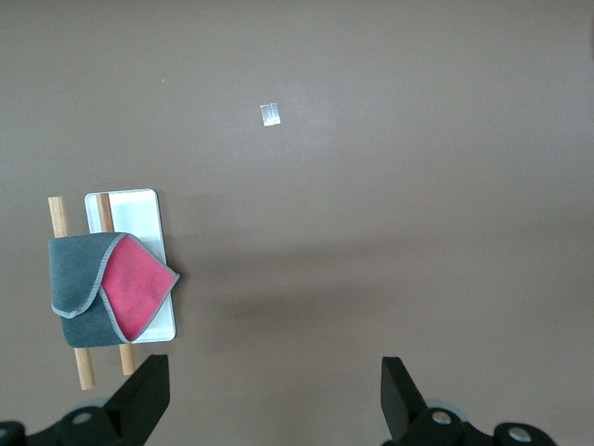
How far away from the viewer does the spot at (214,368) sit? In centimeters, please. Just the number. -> 58.6
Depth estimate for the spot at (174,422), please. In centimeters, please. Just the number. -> 59.9
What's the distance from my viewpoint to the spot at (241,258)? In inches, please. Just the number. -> 22.1
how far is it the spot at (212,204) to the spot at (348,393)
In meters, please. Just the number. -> 0.380
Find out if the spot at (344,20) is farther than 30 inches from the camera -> No
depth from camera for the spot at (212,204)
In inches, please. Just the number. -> 21.6
